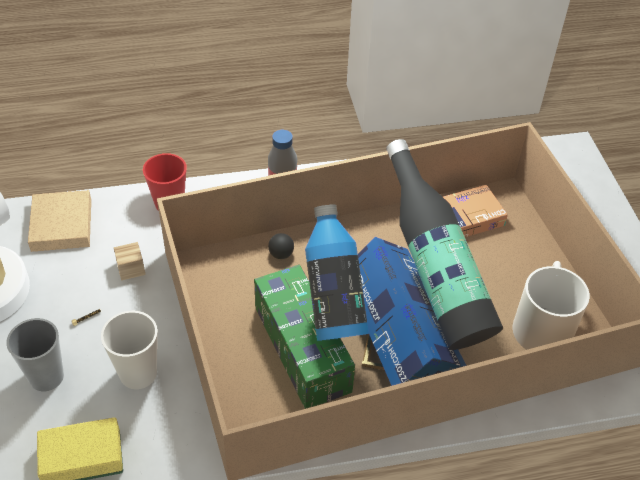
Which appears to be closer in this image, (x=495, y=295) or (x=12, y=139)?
(x=495, y=295)

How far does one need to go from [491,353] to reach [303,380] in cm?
28.8

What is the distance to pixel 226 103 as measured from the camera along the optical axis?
303.4 cm

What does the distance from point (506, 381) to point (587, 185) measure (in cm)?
48.1

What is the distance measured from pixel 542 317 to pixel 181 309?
1.673 feet

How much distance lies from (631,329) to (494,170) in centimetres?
40.2

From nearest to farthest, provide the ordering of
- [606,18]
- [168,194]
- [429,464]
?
[168,194] < [429,464] < [606,18]

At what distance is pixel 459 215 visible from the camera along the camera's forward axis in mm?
1418

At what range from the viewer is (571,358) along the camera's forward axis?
118.8cm

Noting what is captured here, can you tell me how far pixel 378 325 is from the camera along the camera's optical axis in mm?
1233

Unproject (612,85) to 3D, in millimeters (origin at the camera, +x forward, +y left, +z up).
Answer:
(3155, -1026, 542)

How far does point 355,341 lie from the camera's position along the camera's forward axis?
1.29 meters

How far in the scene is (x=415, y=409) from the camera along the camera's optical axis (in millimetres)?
1156

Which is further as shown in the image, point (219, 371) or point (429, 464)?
point (429, 464)

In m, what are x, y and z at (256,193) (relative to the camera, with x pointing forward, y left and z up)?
(1.349, 0.095, 0.070)

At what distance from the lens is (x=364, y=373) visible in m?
1.25

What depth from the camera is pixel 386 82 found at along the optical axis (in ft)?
9.21
